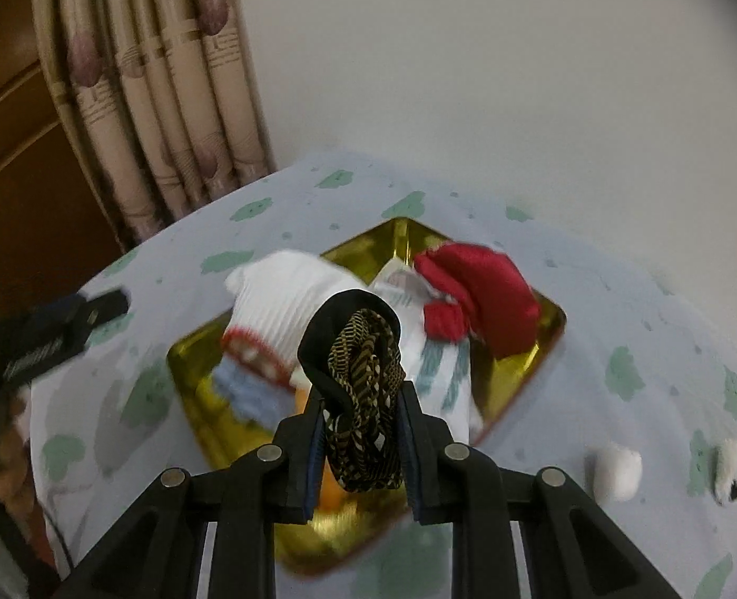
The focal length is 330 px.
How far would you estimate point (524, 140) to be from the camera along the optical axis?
29.5 cm

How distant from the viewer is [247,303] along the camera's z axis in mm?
196

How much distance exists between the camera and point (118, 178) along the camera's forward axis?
513 mm

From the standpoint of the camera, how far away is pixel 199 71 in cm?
50.6

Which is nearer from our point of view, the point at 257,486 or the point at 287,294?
the point at 257,486

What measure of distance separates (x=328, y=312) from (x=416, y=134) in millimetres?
376

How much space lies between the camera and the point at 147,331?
274 mm

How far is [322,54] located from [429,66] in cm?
21.1

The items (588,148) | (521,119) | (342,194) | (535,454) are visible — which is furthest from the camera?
(342,194)

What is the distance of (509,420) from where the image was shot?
19.4cm

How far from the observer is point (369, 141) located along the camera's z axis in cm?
47.3

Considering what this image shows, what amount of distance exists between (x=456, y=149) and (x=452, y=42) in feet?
0.461

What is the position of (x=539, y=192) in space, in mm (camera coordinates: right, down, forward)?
(195, -121, 318)

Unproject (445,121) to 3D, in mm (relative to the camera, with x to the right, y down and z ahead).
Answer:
(98, -222, 355)

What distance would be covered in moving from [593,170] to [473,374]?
241 millimetres

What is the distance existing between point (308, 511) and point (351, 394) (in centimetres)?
4.3

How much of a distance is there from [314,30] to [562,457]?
0.623 meters

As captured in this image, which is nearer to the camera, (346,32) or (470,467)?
(470,467)

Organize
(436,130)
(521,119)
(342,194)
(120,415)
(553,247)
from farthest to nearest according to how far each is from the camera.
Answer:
1. (342,194)
2. (436,130)
3. (553,247)
4. (521,119)
5. (120,415)

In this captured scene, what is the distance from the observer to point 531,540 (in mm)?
55

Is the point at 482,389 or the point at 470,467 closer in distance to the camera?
the point at 470,467

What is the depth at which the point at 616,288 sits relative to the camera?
0.269 m

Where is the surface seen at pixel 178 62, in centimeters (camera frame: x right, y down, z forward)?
(-40.1, -50.5, 46.3)
